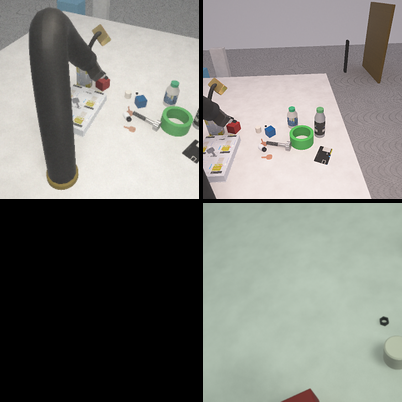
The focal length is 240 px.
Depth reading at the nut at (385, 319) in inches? The depth is 11.2 inches.
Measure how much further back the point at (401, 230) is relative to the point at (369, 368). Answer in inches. The point at (401, 230) is 4.3 inches farther back.
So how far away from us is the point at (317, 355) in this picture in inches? Estimated at 11.1 inches.
